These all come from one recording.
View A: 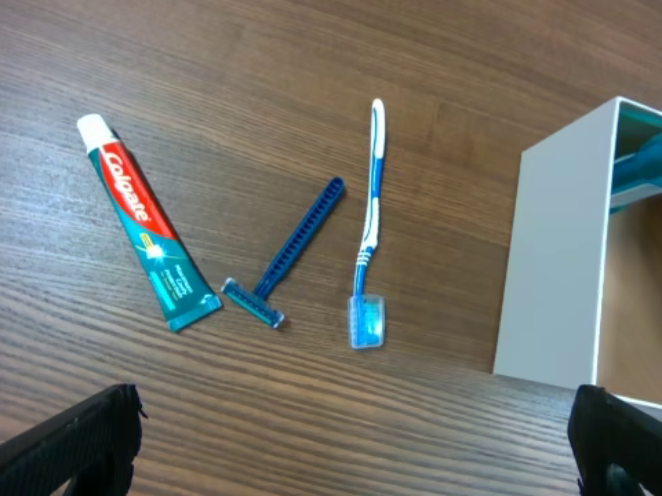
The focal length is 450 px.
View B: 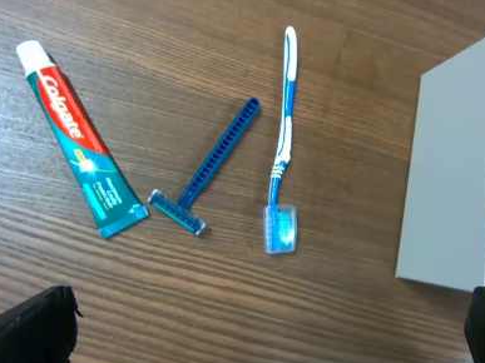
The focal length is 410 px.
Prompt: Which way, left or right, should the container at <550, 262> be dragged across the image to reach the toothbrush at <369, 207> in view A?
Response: left

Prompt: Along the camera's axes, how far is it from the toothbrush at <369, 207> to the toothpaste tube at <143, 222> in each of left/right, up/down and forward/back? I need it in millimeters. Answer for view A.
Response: 143mm left, 14mm down, 48mm back

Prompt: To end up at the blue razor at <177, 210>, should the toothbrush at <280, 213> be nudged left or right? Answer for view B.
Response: left

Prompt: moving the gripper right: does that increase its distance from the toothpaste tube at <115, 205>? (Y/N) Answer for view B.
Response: Y

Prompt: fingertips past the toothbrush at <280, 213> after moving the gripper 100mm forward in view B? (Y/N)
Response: N

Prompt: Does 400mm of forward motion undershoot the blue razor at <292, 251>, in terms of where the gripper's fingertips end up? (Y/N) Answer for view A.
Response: N

